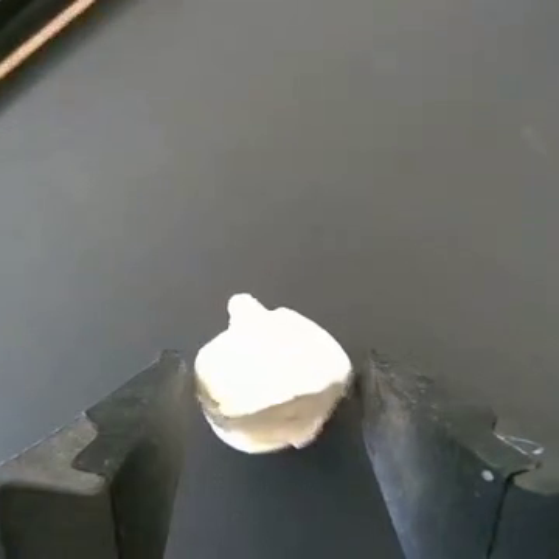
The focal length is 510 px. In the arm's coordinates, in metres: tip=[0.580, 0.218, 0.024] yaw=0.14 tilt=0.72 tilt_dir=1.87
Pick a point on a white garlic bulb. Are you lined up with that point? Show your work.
White garlic bulb: at (269, 395)
Spot straight below the gripper: (274, 372)
Offset right in the picture ≈ -0.001 m
Offset up in the picture ≈ -0.005 m
Picture right, in the arm's axes = (cos(yaw), sin(yaw)) = (cos(0.14), sin(0.14)) = (0.990, 0.140)
Picture up, in the arm's axes = (-sin(yaw), cos(yaw)) = (-0.140, 0.990)
Move = offset right × picture right + offset up × picture up = -0.001 × (0.990, 0.140) + (-0.005) × (-0.140, 0.990) = (0.000, -0.005) m
New position = tip + move = (0.580, 0.218) + (0.000, -0.005) = (0.580, 0.213) m
Distance to move = √(0.000² + (-0.005)²) = 0.005 m
Lined up (within 0.02 m)? 0.005 < 0.02, so yes
